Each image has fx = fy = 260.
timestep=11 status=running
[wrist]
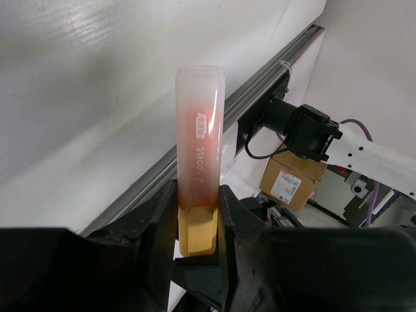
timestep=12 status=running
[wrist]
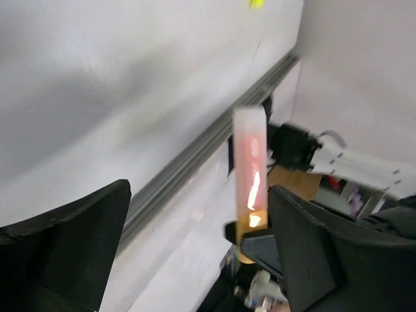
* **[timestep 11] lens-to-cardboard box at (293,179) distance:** 83cm.
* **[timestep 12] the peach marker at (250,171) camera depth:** 19cm.
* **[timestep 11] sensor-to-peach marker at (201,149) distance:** 13cm.
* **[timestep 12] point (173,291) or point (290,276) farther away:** Point (173,291).
